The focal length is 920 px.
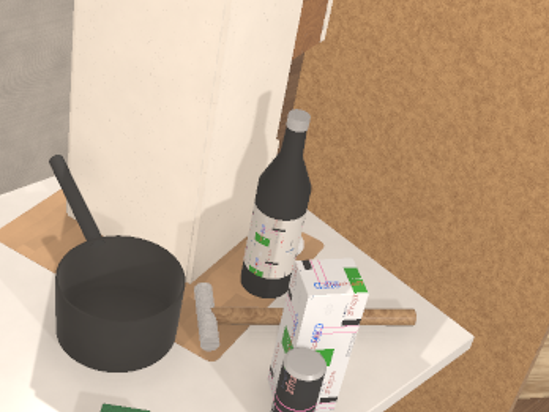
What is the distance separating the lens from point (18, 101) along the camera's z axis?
1.61 m

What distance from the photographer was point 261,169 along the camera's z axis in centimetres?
141.4

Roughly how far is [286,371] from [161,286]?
0.964ft

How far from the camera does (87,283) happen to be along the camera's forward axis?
1.32 meters

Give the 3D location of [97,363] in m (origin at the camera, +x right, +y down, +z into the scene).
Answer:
(-0.231, 0.206, 1.210)

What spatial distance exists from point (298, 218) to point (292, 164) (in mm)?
86

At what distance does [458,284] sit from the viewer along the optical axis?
69.23 inches

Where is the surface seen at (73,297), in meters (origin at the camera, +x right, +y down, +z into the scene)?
(-0.284, 0.129, 1.306)

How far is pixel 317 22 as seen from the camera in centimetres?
141.2

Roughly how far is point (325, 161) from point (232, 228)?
53.7cm

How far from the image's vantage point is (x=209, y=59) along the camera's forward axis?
115.6cm

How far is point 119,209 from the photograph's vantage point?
1.38 m

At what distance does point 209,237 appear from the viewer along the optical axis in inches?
53.52

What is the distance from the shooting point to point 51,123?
5.557 feet

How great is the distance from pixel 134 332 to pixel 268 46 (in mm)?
418

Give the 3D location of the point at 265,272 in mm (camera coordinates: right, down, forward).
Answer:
(-13, 97, 1348)
